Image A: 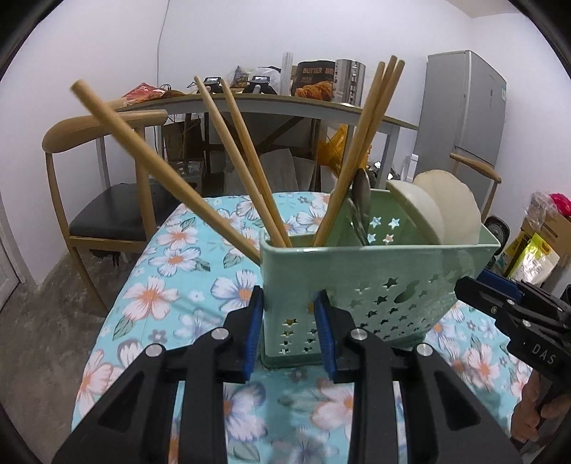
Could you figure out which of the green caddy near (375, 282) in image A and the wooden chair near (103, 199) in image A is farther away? wooden chair
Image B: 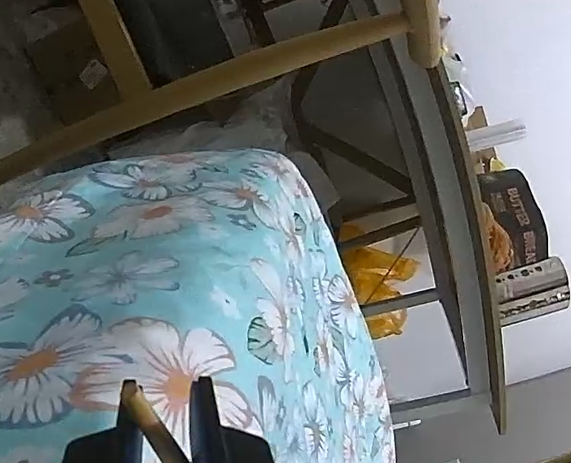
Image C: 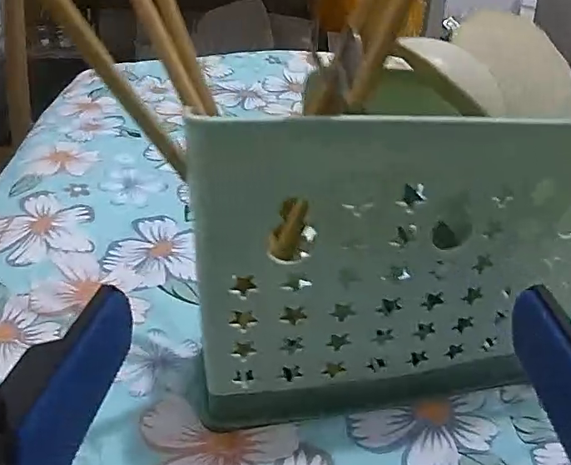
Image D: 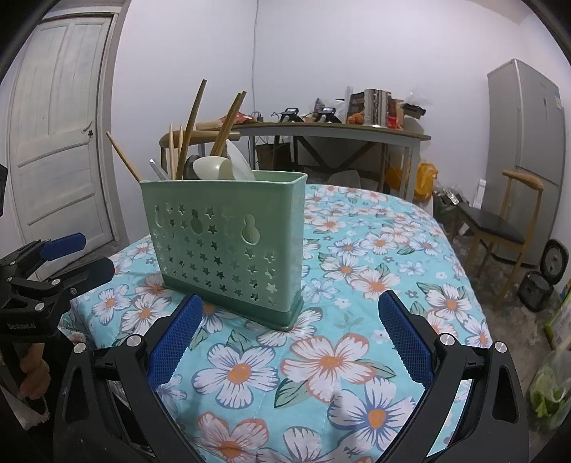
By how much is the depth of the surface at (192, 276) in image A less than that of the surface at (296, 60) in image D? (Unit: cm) 153.4
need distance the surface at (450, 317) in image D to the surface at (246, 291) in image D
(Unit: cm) 22.9
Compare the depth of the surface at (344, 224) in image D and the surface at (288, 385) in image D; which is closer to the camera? surface at (288, 385) in image D
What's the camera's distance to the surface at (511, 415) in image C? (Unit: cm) 21.7
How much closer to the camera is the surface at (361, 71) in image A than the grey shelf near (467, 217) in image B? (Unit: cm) 27.5
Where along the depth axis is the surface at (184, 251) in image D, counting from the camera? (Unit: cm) 21.2
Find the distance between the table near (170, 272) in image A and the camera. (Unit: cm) 24.0
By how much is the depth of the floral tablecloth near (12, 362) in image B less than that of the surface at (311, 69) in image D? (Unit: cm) 161.5
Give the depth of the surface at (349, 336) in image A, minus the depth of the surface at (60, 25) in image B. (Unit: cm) -97.8
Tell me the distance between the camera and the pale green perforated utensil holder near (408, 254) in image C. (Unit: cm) 18.1
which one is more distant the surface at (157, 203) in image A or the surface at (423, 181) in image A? surface at (157, 203) in image A
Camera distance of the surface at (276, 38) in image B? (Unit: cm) 172.9
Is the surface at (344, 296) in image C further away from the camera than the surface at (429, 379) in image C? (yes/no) No
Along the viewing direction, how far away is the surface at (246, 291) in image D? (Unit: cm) 20.3
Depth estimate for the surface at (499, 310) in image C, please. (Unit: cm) 20.9
